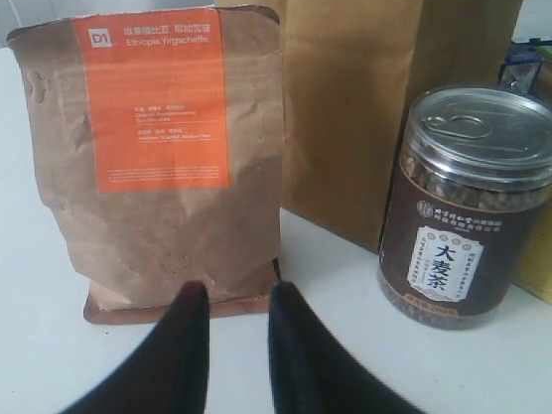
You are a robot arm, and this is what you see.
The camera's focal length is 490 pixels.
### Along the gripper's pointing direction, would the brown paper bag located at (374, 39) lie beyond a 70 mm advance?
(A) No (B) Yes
(B) Yes

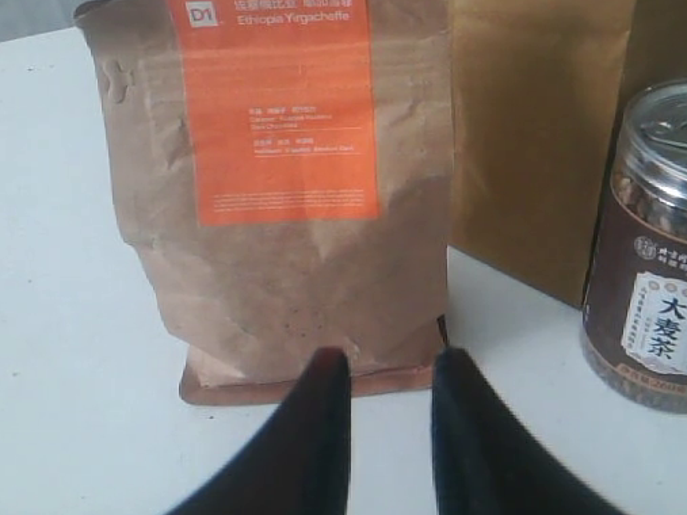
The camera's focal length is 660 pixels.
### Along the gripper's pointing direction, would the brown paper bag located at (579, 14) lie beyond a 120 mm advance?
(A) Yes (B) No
(A) Yes

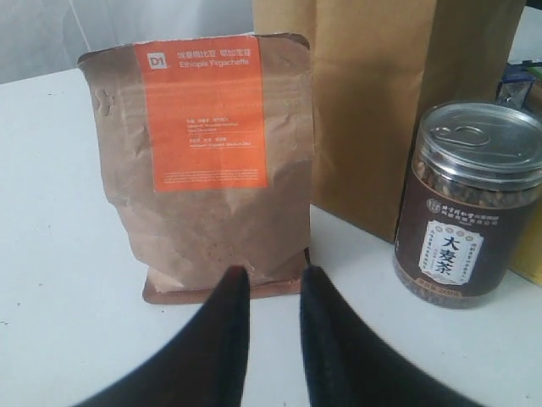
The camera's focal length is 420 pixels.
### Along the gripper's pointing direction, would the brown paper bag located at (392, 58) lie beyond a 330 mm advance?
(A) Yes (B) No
(B) No

